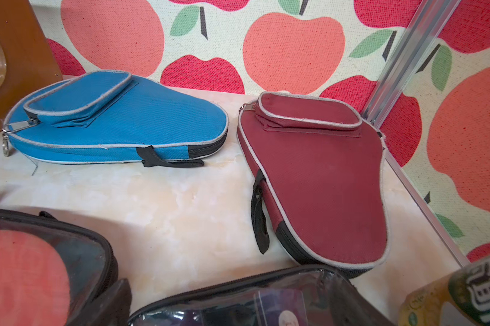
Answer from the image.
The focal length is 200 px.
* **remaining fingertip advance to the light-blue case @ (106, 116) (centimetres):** 18.9
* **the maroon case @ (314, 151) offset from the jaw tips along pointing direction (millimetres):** 170
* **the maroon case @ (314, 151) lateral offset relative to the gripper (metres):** right by 0.102
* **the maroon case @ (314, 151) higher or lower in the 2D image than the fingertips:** higher
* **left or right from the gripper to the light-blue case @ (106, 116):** left
